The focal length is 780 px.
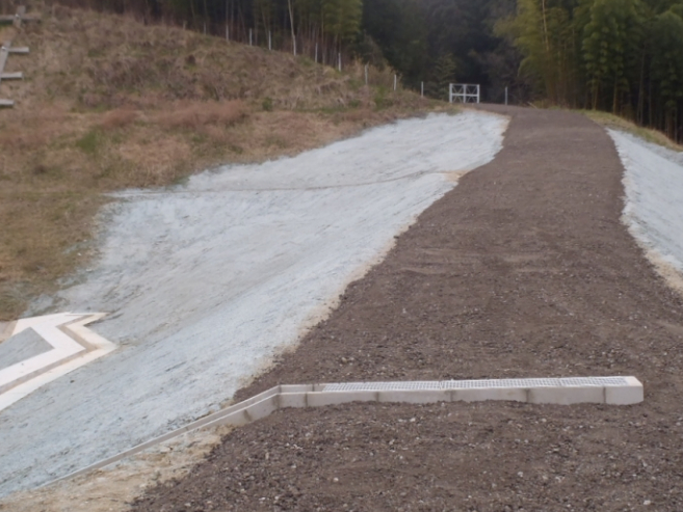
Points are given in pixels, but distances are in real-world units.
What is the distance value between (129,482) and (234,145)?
15736mm

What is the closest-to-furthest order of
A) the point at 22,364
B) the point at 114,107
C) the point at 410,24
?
the point at 22,364 → the point at 114,107 → the point at 410,24

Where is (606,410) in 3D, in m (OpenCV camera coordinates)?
(1.64, 0.96, 4.81)

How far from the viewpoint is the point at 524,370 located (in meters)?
5.58

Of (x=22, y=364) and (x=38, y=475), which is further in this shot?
(x=22, y=364)

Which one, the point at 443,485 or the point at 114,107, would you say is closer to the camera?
the point at 443,485

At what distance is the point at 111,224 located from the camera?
15963 mm

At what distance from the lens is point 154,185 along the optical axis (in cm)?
1802

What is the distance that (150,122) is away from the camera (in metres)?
21.1

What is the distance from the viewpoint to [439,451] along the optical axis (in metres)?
4.37

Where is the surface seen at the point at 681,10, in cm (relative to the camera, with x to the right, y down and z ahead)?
(954, -688, 2208)

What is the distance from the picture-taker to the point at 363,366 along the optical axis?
5.87 metres

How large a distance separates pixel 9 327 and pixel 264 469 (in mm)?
9635

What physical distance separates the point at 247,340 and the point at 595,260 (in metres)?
3.67

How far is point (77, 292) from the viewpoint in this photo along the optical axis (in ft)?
44.6

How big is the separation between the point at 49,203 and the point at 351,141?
24.0ft

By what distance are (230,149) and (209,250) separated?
585 centimetres

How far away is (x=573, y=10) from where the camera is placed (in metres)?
23.5

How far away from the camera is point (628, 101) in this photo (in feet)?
77.2

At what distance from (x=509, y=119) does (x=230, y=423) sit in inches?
636

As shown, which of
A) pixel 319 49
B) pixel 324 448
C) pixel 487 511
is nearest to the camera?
pixel 487 511

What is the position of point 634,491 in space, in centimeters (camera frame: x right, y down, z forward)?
(147, 118, 389)
